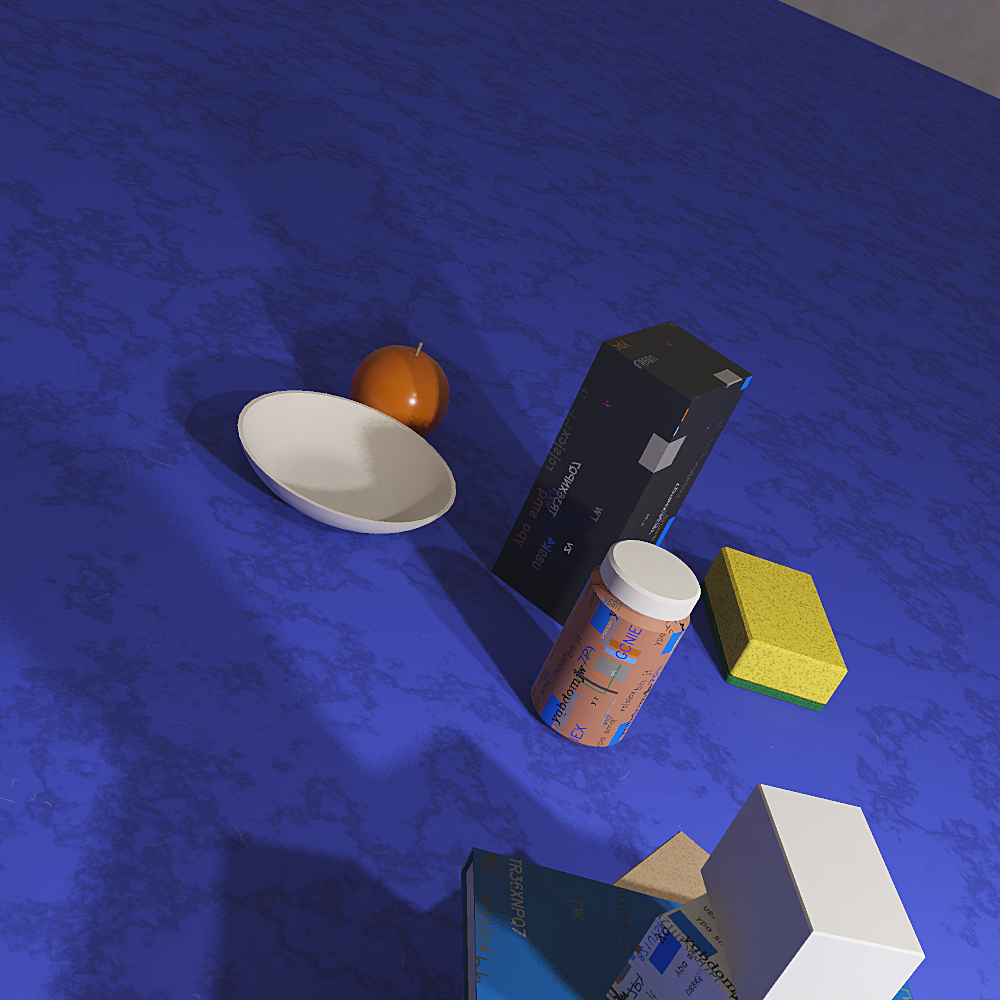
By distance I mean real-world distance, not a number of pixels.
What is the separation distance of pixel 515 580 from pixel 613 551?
0.497 feet

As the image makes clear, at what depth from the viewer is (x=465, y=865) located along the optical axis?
60.1 cm

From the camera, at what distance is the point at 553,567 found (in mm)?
923

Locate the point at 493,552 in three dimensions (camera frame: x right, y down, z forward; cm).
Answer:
(-0.4, 3.5, 97.2)

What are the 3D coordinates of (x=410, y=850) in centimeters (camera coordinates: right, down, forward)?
(-4.4, 17.1, 71.3)

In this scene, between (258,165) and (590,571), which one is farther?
(258,165)

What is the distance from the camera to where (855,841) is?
53.4cm

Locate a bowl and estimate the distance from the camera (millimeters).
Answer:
(345,462), 984 millimeters

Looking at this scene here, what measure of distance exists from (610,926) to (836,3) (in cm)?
354.9

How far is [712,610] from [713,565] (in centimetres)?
3.6

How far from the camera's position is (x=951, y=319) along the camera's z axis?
188.6cm

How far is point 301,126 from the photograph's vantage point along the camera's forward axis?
1.52 m

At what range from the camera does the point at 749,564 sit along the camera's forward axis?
40.04 inches

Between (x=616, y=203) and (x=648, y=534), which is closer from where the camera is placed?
(x=648, y=534)

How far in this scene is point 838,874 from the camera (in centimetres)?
51.4

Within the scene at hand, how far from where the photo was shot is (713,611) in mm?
1004

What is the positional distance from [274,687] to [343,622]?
0.267 ft

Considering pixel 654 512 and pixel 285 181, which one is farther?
pixel 285 181
